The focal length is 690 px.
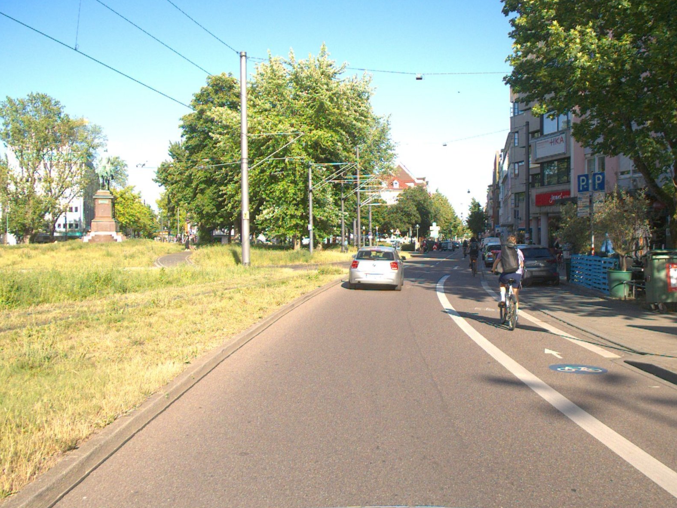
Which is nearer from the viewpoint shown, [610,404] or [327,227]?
[610,404]

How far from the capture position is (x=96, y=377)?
23.0 feet

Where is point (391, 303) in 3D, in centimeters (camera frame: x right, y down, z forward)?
(140, 125, 1828)

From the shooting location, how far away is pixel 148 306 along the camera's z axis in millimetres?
15673

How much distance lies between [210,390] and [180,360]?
1116 mm

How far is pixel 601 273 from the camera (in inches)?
826

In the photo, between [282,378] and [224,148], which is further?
[224,148]

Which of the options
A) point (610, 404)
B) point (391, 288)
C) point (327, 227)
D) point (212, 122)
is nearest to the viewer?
point (610, 404)

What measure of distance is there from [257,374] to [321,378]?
75cm

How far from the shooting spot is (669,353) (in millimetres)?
9817

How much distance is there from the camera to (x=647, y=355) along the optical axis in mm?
9857

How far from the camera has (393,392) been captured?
725cm

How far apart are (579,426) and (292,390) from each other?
2.95m

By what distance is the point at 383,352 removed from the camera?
10124 mm

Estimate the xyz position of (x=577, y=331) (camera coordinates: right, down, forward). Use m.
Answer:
(4.50, 1.40, 12.95)

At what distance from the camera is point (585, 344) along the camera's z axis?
443 inches

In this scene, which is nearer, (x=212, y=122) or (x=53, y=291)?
(x=53, y=291)

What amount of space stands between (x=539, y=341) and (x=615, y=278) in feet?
28.7

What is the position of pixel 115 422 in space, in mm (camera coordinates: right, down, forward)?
(-1775, 1277, 5613)

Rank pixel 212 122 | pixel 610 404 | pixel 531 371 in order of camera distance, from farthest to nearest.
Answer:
pixel 212 122 → pixel 531 371 → pixel 610 404

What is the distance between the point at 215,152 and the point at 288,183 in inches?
513

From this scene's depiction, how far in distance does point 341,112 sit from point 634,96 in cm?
3519

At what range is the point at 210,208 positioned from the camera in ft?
214
